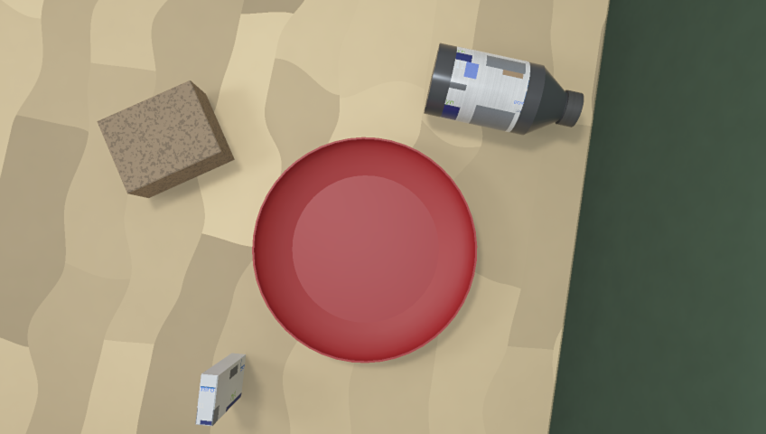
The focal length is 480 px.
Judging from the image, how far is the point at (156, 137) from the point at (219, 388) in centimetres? 21 cm
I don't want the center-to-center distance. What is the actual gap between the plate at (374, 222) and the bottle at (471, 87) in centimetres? 3 cm
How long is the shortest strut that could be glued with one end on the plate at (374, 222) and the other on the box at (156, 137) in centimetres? 5 cm
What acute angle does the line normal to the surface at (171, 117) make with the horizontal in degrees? 90°
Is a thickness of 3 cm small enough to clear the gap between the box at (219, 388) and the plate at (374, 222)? yes
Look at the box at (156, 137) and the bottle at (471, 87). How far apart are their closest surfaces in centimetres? 18 cm
